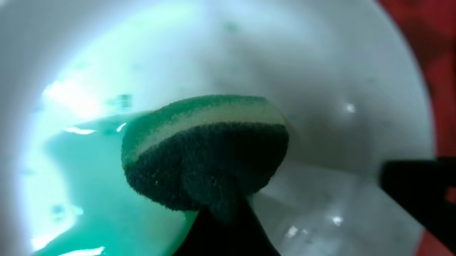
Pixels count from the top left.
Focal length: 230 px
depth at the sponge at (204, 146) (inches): 3.5
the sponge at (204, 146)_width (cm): 6.3
